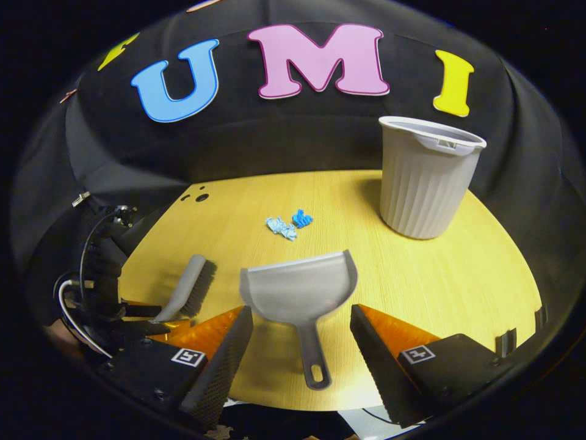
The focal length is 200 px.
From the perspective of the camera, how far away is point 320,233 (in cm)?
43.6

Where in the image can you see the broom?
(190,286)

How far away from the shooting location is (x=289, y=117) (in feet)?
1.658

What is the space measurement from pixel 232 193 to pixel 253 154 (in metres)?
0.169

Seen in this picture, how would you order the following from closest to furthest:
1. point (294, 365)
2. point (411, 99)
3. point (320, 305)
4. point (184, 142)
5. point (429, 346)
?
point (429, 346) < point (294, 365) < point (320, 305) < point (411, 99) < point (184, 142)

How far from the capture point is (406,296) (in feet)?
0.880

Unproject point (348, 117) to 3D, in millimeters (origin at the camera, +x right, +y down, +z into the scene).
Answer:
(160, -345, 487)

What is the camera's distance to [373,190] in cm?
55.3

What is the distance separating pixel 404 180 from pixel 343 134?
32.8cm

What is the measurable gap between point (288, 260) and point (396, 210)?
9.79 inches

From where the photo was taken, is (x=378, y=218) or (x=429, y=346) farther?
(x=378, y=218)

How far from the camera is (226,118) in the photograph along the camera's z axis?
506mm

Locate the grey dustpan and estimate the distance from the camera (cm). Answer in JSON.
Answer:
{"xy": [298, 286], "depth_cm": 32.2}

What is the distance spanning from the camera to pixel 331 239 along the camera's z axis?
16.31 inches

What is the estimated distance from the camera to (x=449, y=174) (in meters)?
0.227

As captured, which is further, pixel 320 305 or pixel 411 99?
pixel 411 99

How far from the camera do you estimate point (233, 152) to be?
2.018 feet

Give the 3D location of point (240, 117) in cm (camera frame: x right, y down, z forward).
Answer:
(-16.1, -35.5, 50.3)

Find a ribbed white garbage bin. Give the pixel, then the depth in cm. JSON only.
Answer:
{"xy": [426, 178], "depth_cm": 25.9}

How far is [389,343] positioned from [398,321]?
28 mm
